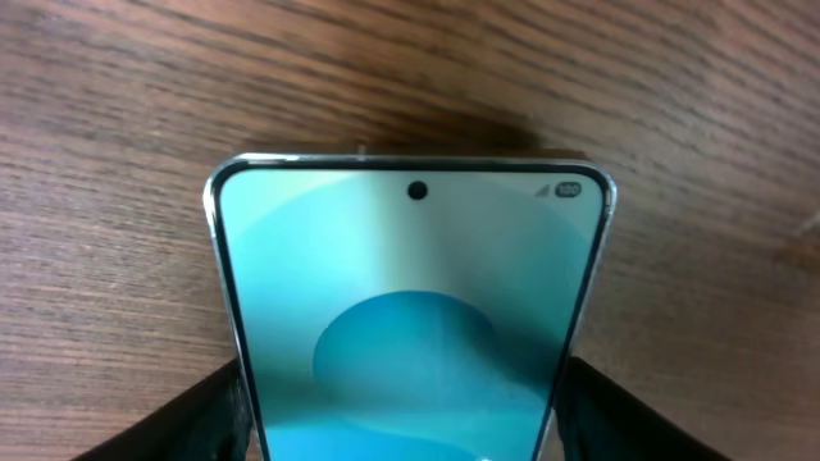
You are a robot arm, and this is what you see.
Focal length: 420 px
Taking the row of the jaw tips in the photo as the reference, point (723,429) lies below it.
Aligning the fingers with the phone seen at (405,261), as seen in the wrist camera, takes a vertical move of 3 cm up.
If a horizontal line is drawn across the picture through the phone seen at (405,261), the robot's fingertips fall below it.
